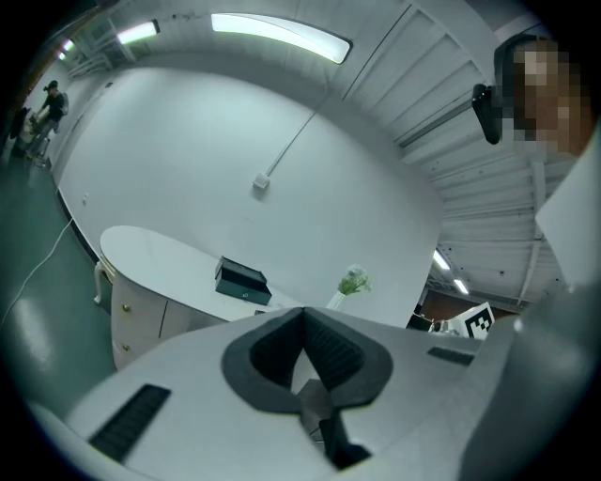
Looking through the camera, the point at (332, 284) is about 102.4 cm away.
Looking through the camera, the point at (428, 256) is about 133.5 cm away.
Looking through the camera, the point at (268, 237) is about 91.6 cm away.
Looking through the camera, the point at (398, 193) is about 120.2 cm away.
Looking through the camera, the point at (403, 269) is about 121.4 cm away.
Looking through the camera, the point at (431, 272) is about 370.0 cm away.
